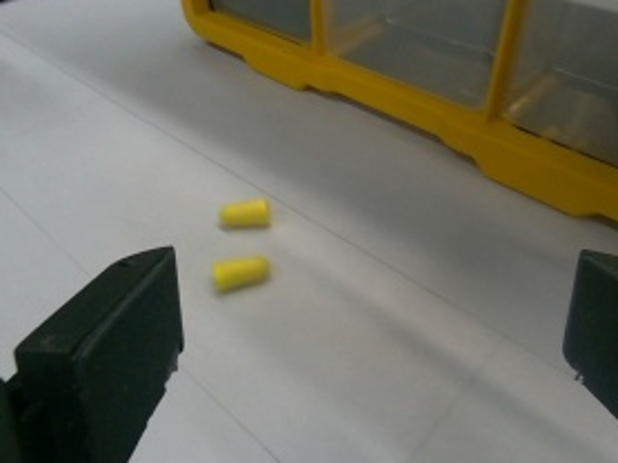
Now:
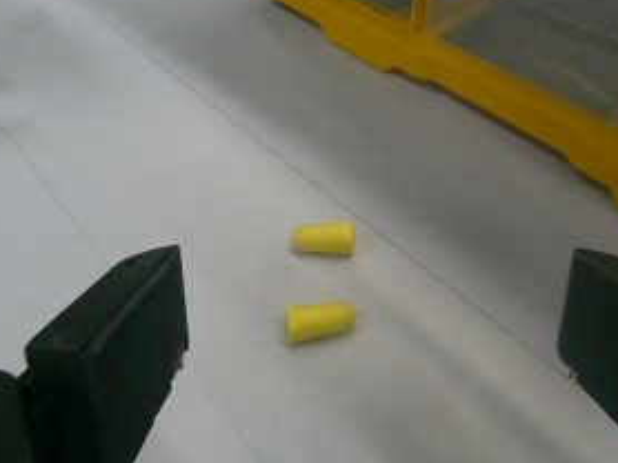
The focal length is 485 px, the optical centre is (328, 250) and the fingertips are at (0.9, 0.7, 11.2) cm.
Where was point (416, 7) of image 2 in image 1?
[316, 34]
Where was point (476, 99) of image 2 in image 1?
[371, 103]
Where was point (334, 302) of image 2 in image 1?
[251, 256]
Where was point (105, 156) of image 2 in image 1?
[60, 170]
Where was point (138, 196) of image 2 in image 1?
[91, 198]
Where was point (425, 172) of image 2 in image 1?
[331, 162]
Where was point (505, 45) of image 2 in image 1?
[389, 58]
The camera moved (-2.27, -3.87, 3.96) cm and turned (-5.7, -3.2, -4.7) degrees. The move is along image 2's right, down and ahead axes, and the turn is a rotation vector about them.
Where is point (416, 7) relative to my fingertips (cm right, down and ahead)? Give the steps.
In image 1: (316, 34)
Lens distortion: small
Without the rotation = (316, 34) rotated by (5.7, 3.2, 4.7) degrees = (364, -26)
Shift in x = 364 − 416 = -52 px
Pixels from centre = 364 − 328 = 36 px
Depth = (focal length × move right − pixels from centre × move ahead) ÷ shift = (485 × (-2.27) − 36 × 3.96) ÷ (-52) = (-1100.95 − 142.56) ÷ (-52) = -1243.51 ÷ (-52) = 23.9 cm
Right of the camera = (x − centre x) × depth ÷ focal length = (416 − 328) × 23.9 ÷ 485 = 4.3 cm
Down from the camera = (y − centre y) × depth ÷ focal length = (7 − 250) × 23.9 ÷ 485 = -12.0 cm
Offset = (right, down, depth) − fingertips = (4.3, -12.0, 23.9) − (0.9, 0.7, 11.2) = (3.4, -12.7, 12.7) cm
Between the fingers? no
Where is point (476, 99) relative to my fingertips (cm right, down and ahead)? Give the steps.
In image 1: (371, 103)
Lens distortion: small
Without the rotation = (371, 103) rotated by (5.7, 3.2, 4.7) degrees = (415, 53)
Shift in x = 415 − 476 = -61 px
Pixels from centre = 415 − 328 = 87 px
Depth = (focal length × move right − pixels from centre × move ahead) ÷ shift = (485 × (-2.27) − 87 × 3.96) ÷ (-61) = (-1100.95 − 344.52) ÷ (-61) = -1445.47 ÷ (-61) = 23.7 cm
Right of the camera = (x − centre x) × depth ÷ focal length = (476 − 328) × 23.7 ÷ 485 = 7.2 cm
Down from the camera = (y − centre y) × depth ÷ focal length = (99 − 250) × 23.7 ÷ 485 = -7.4 cm
Offset = (right, down, depth) − fingertips = (7.2, -7.4, 23.7) − (0.9, 0.7, 11.2) = (6.3, -8.1, 12.5) cm
Between the fingers? no
